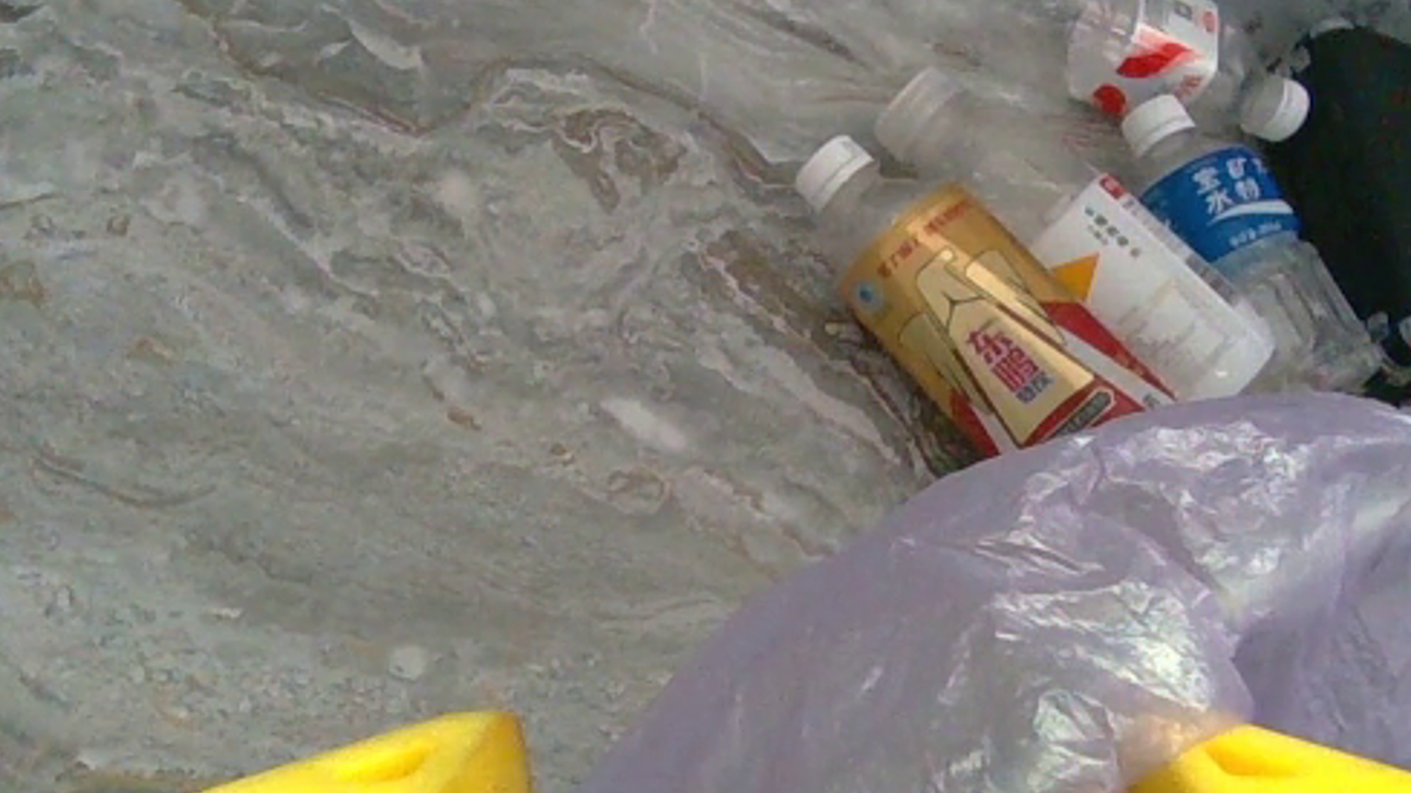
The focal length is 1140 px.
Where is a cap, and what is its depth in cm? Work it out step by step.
Position in the image: (841, 157)
Opposite edges: (803, 195), (859, 145)
Size in the image = √((859 - 803)² + (195 - 145)²) = 75 px
Real size ≈ 2.9 cm
Distance = focal length × real size / size in the image = 1140 × 2.9 / 75 = 44.1 cm
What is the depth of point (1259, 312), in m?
0.498
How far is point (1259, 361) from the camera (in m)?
0.450
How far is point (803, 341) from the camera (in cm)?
45.1
